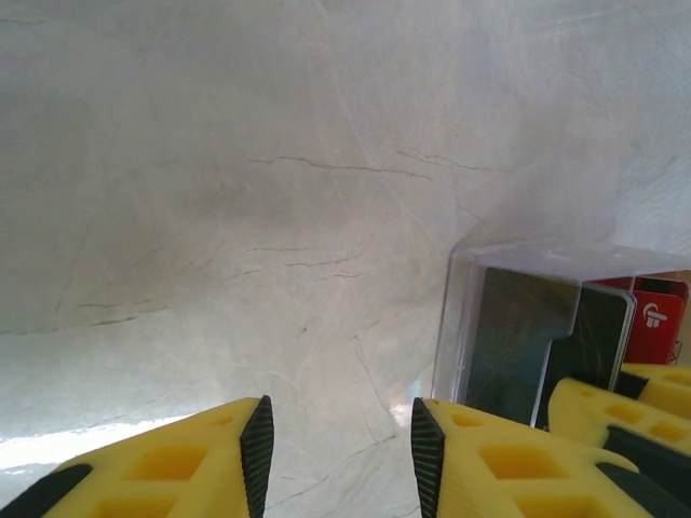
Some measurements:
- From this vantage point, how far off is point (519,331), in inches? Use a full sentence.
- Point (519,331) sits 6.9 inches from the camera.
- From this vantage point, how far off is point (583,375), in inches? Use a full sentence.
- Point (583,375) sits 6.2 inches from the camera.
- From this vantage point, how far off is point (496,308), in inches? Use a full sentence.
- Point (496,308) sits 7.1 inches from the camera.
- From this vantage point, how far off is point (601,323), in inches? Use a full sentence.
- Point (601,323) sits 6.0 inches from the camera.
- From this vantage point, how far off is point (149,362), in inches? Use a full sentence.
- Point (149,362) sits 4.4 inches from the camera.
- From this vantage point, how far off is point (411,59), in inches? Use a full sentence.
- Point (411,59) sits 5.6 inches from the camera.
